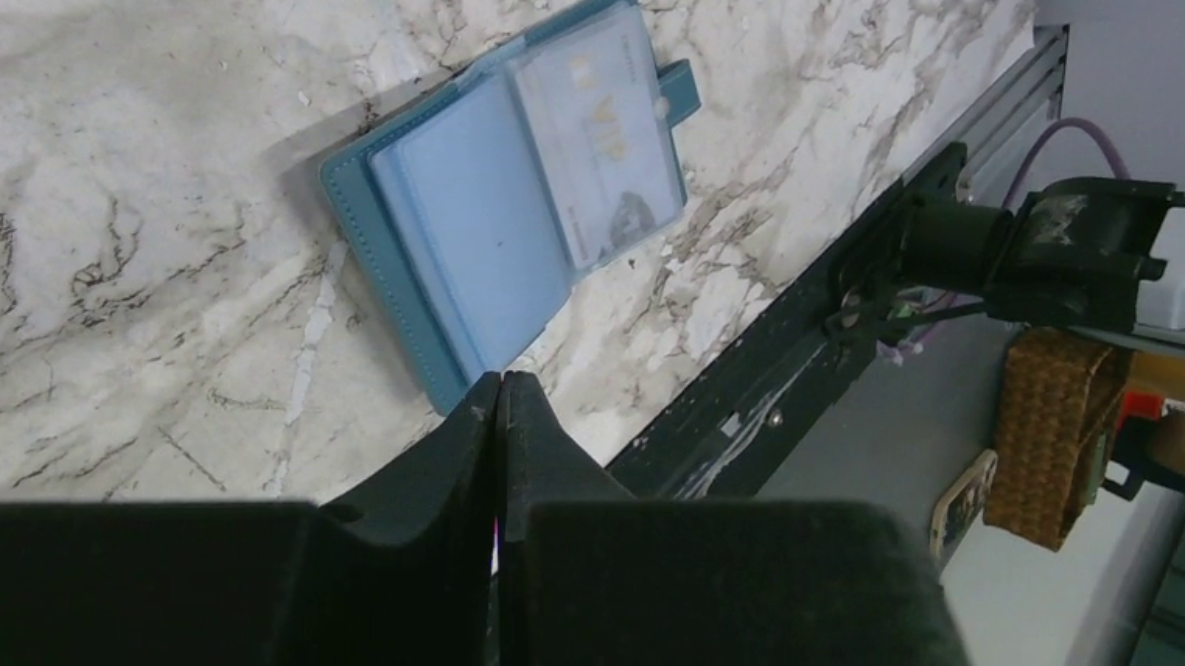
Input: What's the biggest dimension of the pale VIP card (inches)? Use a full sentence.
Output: At full length, the pale VIP card measures close to 3.6 inches.
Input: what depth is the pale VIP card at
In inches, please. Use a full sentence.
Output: From the viewpoint of this photo, the pale VIP card is 10.0 inches away.
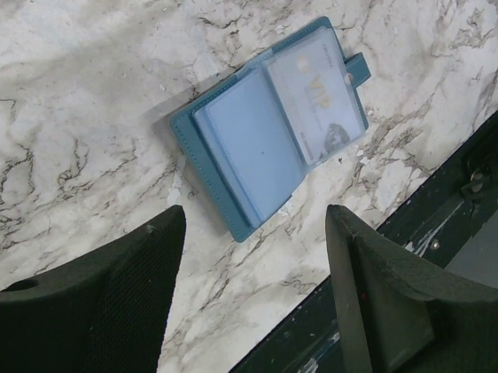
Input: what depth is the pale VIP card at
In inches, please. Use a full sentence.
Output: From the viewpoint of this photo, the pale VIP card is 11.2 inches away.
